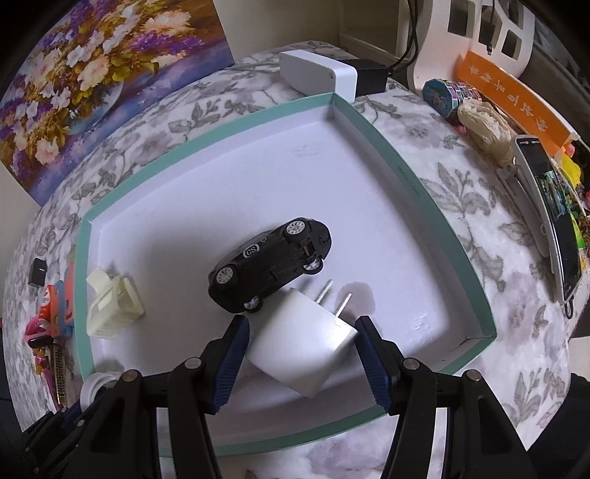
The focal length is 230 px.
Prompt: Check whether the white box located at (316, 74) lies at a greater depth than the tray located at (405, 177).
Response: yes

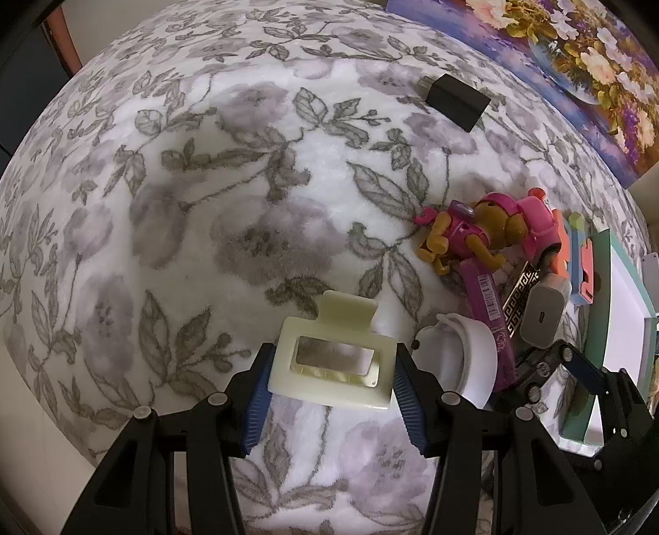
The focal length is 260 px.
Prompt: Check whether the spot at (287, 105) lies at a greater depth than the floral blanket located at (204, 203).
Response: yes

